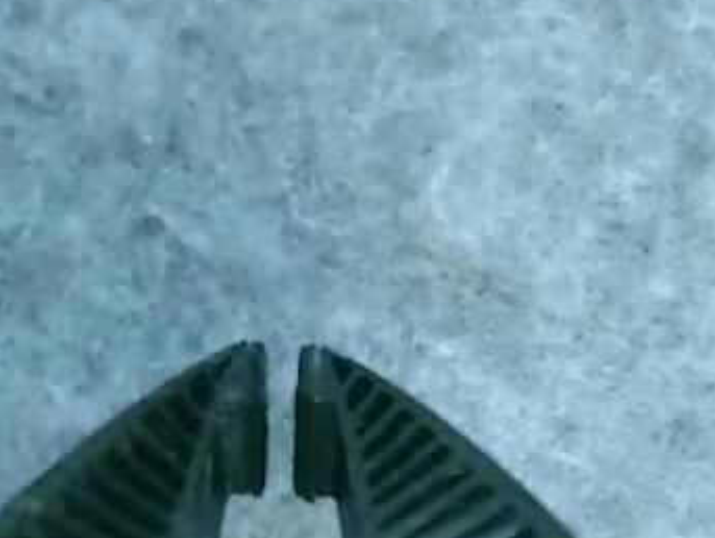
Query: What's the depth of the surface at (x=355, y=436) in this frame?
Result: It's 10.8 cm away.
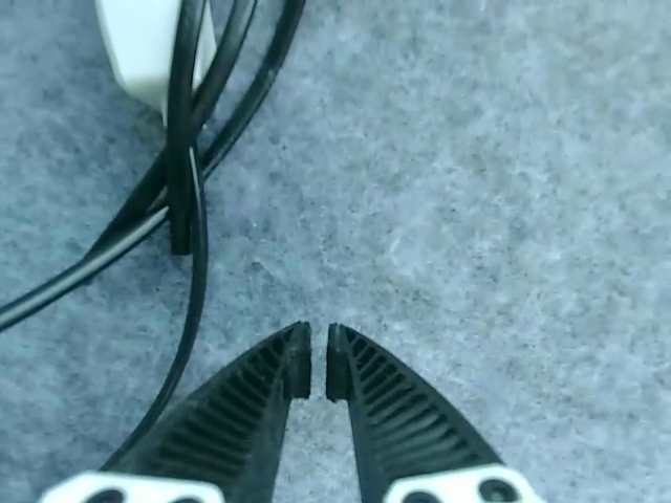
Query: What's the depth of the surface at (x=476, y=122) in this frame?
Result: It's 14.4 cm away.
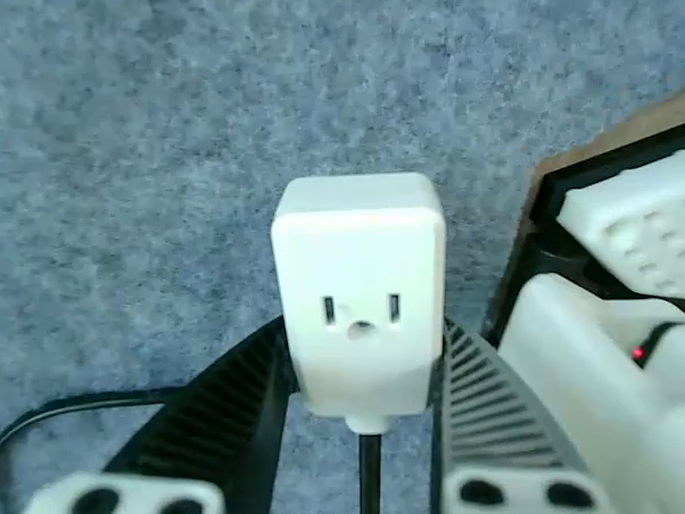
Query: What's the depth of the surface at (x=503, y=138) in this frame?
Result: It's 14.1 cm away.
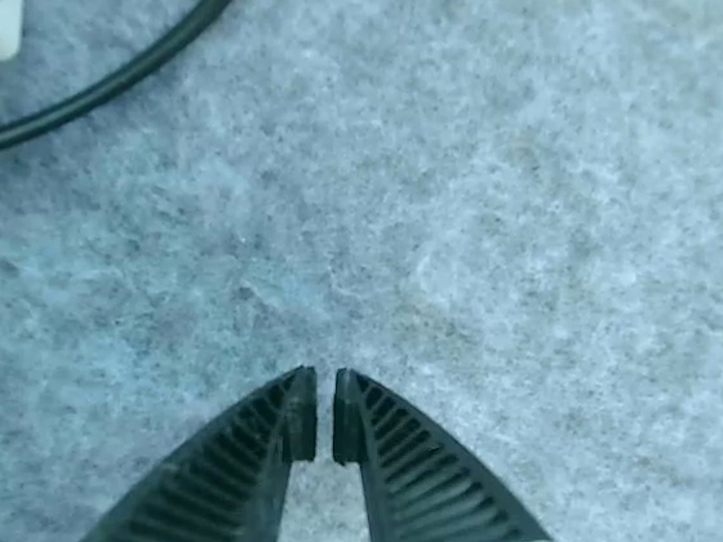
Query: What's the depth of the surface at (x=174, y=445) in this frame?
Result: It's 12.8 cm away.
